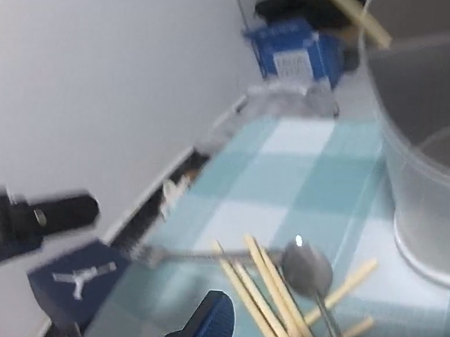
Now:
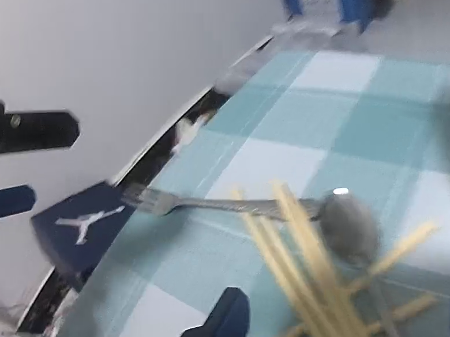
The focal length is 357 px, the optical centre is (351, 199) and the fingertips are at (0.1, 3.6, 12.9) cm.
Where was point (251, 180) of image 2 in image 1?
[227, 234]
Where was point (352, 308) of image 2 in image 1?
[309, 333]
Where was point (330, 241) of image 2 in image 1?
[291, 281]
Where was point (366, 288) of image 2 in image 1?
[320, 317]
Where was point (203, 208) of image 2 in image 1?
[189, 260]
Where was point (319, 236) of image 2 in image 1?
[282, 278]
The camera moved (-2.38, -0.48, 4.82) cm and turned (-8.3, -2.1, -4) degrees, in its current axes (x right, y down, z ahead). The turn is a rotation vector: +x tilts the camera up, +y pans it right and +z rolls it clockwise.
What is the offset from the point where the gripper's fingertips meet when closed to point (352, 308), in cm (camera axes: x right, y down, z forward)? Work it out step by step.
Same point in image 1: (309, 333)
Lens distortion: too large to triangulate
Depth ~ 17.9 cm
Right of the camera = (x - centre x) * depth / focal length = (352 - 351) * 17.9 / 357 = 0.1 cm
Down from the camera = (y - centre y) * depth / focal length = (308 - 199) * 17.9 / 357 = 5.5 cm
Offset = (right, down, depth) - fingertips = (0.1, 5.5, 17.9) - (0.1, 3.6, 12.9) = (0.0, 1.9, 5.0) cm
Between the fingers? no
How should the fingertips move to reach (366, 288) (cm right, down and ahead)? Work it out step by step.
Same point in image 1: (320, 317)
Lens distortion: small
Corrected for the turn = (320, 317) rotated by (8.3, 2.1, 4) degrees = (328, 260)
Disparity in x = 328 - 366 = -38 px
Pixels from centre = 328 - 351 = -23 px
Depth = (focal length * move right - pixels from centre * move ahead) / disparity = (357 * (-2.38) - (-23) * 4.82) / (-38) = (-849.66 - (-110.86)) / (-38) = -738.8 / (-38) = 19.4 cm
Right of the camera ~ 0.8 cm
Down from the camera ~ 5.0 cm
Offset = (right, down, depth) - fingertips = (0.8, 5.0, 19.4) - (0.1, 3.6, 12.9) = (0.7, 1.4, 6.5) cm
Between the fingers? no
